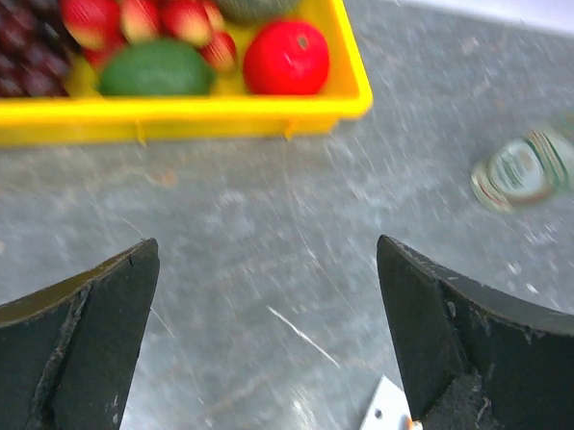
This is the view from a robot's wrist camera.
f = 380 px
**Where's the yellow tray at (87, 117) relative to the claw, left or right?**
Left.

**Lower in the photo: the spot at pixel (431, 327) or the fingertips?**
The spot at pixel (431, 327).

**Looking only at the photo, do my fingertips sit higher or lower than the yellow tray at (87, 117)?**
Lower.

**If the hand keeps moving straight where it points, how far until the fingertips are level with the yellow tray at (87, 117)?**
About 12.4 centimetres.

